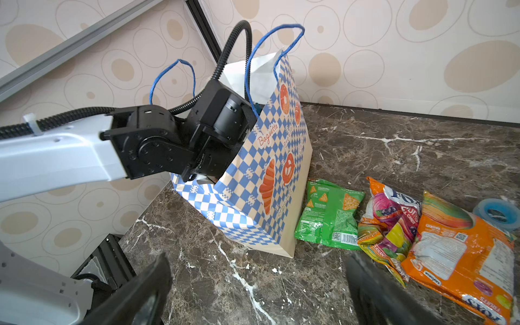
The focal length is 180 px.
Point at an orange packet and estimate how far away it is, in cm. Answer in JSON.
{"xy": [464, 253], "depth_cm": 26.9}
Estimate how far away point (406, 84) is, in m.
0.476
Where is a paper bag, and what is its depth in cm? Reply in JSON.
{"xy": [270, 174], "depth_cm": 27.2}
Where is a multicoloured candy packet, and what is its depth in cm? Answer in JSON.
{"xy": [390, 225], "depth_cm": 32.5}
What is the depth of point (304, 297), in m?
0.337
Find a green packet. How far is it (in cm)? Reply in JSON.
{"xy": [329, 214], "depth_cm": 36.3}
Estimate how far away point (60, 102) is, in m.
0.469
